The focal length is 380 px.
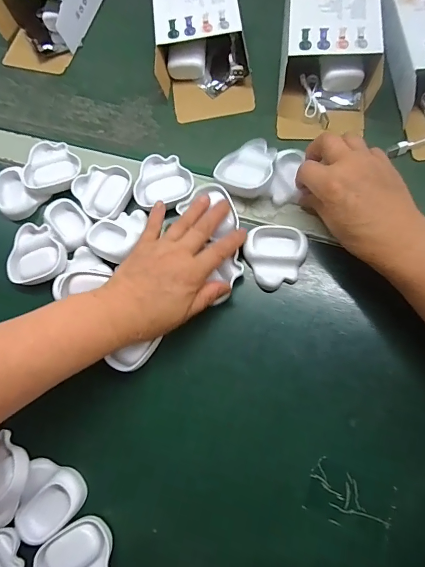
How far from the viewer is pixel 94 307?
0.314 meters

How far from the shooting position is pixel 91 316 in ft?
1.001

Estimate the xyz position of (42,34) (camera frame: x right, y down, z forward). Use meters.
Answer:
(-0.223, -0.328, 0.497)

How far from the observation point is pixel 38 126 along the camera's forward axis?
0.460 meters

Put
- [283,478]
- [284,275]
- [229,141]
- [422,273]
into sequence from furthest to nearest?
[229,141] > [284,275] > [283,478] > [422,273]

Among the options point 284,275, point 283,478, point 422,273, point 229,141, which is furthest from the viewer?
point 229,141

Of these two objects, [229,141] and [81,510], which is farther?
[229,141]

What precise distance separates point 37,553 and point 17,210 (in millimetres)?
333

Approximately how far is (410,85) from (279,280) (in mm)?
230

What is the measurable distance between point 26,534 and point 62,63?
524 mm

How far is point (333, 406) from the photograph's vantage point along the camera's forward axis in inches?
13.12

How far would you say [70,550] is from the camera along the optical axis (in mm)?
312

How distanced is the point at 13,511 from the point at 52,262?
22.5 cm

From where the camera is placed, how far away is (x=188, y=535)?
1.058 feet

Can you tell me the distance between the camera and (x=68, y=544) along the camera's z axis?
1.028 ft

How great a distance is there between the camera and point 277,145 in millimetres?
416

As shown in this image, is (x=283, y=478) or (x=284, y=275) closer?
(x=283, y=478)

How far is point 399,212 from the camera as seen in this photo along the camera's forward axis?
305mm

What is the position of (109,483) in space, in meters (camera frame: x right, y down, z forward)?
(-0.093, 0.180, 0.339)

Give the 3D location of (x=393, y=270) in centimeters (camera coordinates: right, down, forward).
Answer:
(14.7, -1.1, 30.7)

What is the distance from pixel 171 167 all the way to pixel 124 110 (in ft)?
0.382

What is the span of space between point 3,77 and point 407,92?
484mm

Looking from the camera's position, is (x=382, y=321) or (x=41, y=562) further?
(x=382, y=321)
